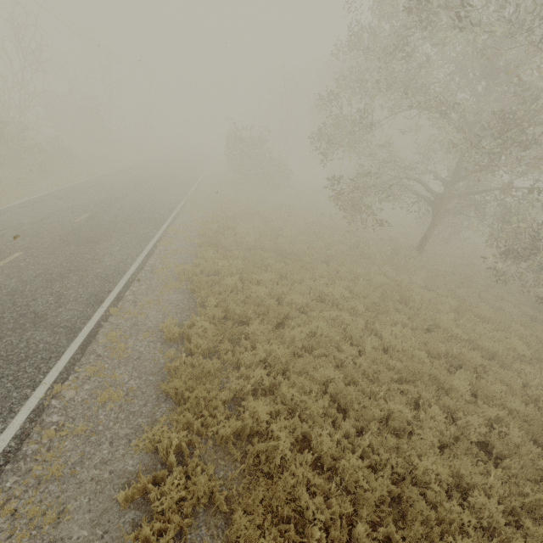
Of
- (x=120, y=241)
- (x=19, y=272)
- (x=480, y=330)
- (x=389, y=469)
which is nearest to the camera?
(x=389, y=469)

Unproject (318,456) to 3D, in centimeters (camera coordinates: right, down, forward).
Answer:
(92, 363, 531)

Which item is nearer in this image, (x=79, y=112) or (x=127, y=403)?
(x=127, y=403)

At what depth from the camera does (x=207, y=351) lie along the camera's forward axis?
22.9ft

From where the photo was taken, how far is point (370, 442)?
18.0 ft

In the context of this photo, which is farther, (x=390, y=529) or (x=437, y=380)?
(x=437, y=380)

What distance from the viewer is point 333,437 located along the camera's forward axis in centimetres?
542

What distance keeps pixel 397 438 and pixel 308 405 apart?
6.72ft

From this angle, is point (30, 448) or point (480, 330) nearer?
point (30, 448)

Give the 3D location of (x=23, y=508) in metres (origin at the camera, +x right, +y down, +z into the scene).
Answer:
(-3.50, 3.35, 3.83)

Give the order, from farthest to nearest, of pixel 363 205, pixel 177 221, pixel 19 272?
pixel 177 221
pixel 363 205
pixel 19 272

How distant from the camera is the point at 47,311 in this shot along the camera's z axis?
7.04 m

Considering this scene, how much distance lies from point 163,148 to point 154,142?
461 cm

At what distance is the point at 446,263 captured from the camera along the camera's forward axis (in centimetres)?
1590

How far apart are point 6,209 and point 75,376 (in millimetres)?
11797

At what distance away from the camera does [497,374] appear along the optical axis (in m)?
7.89

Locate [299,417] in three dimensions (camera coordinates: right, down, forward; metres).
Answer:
(0.63, 3.22, 6.01)

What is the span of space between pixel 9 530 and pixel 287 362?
521cm

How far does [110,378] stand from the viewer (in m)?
5.87

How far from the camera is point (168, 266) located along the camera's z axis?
1052 cm

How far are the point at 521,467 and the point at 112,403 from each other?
8383 millimetres

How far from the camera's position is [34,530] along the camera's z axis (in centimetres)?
366

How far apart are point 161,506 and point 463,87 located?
19.1 m
